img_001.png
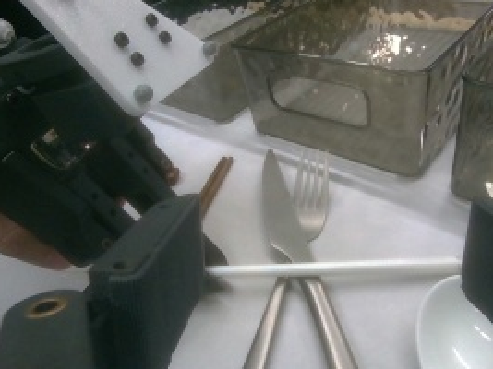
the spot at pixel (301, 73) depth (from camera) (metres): 0.264
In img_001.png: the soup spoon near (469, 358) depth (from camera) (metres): 0.148
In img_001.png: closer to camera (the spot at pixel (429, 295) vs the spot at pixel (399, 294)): spot at pixel (429, 295)
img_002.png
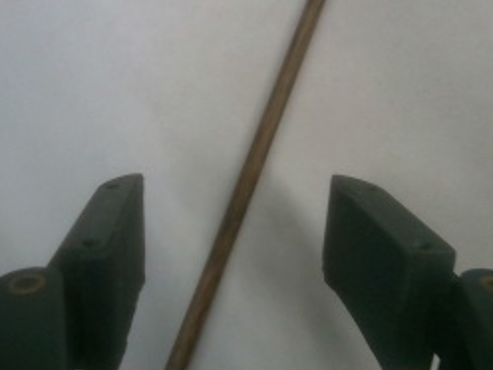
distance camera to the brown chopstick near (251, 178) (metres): 0.135
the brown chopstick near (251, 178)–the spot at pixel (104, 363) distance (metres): 0.075
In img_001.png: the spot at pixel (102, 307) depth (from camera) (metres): 0.067
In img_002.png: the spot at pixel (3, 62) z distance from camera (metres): 0.135
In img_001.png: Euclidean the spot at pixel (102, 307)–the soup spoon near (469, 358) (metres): 0.146
